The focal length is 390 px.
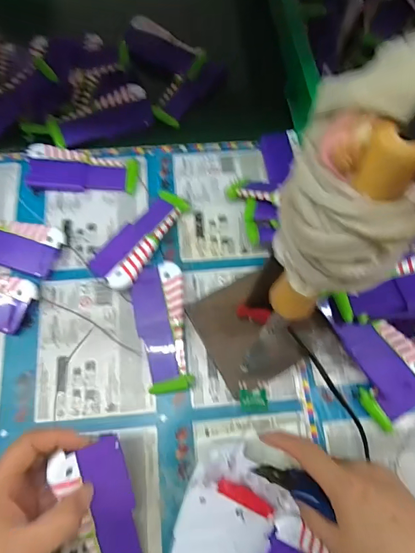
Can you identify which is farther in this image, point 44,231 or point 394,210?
point 44,231

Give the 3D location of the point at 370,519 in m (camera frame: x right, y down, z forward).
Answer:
(0.112, 0.168, 0.270)

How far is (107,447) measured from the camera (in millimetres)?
295

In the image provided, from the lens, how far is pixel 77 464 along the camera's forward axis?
0.283 m

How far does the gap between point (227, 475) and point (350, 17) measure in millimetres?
549

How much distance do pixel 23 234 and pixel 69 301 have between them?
0.081 meters

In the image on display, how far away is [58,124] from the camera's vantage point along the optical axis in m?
0.449

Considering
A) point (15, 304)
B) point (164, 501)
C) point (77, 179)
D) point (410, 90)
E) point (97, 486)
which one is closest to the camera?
point (410, 90)

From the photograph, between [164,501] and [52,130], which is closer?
[164,501]

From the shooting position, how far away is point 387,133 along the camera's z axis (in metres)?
0.117

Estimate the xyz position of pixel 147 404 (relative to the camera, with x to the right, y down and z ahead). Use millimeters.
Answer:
(-56, 118, 363)

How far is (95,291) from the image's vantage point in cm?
39.6

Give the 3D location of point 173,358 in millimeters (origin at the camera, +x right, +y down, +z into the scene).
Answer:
(-31, 77, 366)

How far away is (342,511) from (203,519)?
0.357 ft

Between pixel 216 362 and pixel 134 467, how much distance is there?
0.116 m

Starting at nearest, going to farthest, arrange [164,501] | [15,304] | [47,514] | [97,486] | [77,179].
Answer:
[47,514] → [97,486] → [164,501] → [15,304] → [77,179]

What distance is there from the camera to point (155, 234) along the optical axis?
0.400 metres

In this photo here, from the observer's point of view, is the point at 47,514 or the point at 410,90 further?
the point at 47,514

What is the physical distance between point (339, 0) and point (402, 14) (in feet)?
0.262

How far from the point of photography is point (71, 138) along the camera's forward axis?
0.453 metres

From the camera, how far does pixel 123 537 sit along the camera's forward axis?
0.993ft

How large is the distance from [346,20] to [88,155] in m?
0.368

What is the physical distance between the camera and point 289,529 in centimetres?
30.9
